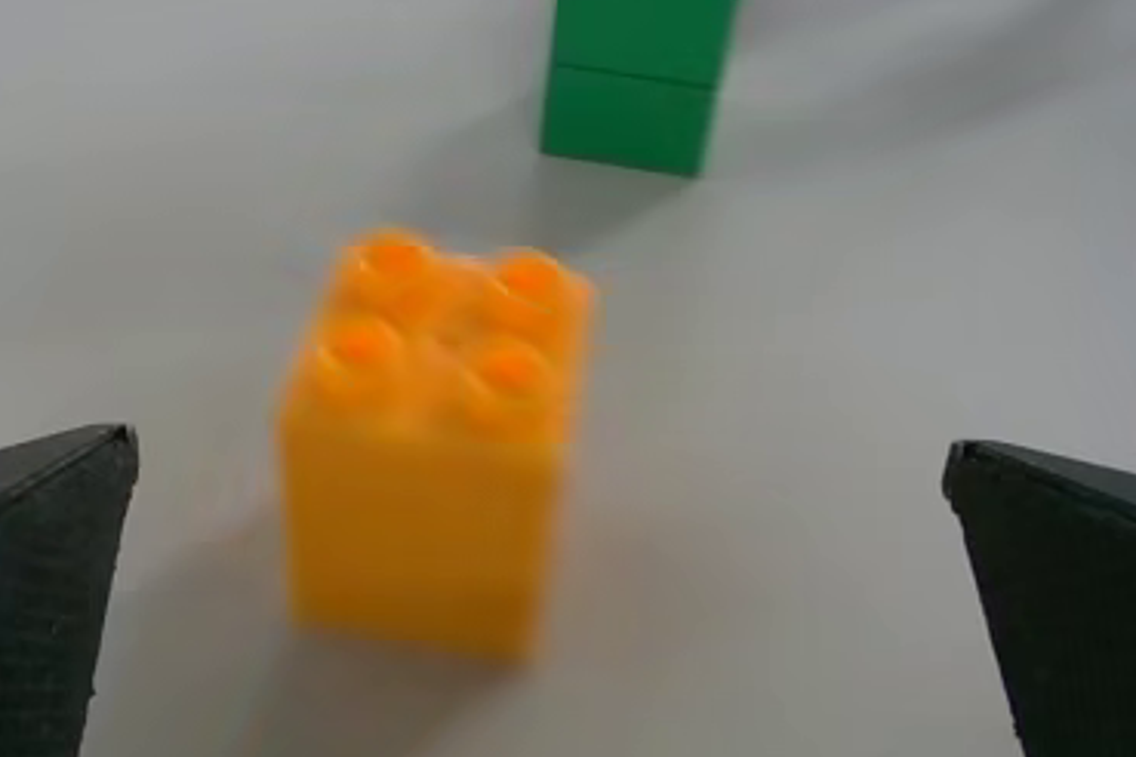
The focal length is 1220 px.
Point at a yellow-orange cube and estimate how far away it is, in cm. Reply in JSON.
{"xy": [429, 407], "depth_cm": 13.2}
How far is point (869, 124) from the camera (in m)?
0.240
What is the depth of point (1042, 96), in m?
0.247
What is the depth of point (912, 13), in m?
0.271
